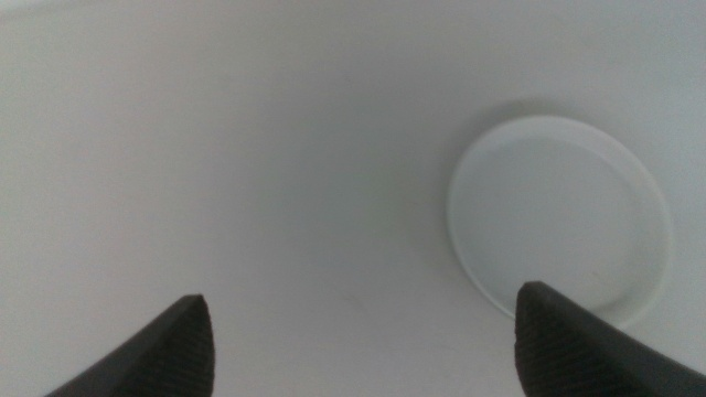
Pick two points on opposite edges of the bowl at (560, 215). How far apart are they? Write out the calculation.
Physical span: about 21.2 cm
Opposite edges: (447, 209), (671, 228)
Apparent span = sqrt((671 - 447)^2 + (228 - 209)^2) = 225 px
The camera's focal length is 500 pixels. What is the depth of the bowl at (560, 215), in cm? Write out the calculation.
Depth = focal length * physical span / apparent span = 500 * 21.2 / 225 = 47.1 cm
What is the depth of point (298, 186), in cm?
44.5
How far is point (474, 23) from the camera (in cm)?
52.3
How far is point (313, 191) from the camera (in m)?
0.444
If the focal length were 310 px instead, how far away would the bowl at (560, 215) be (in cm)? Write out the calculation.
Depth = focal length * physical span / apparent span = 310 * 21.2 / 225 = 29.2 cm
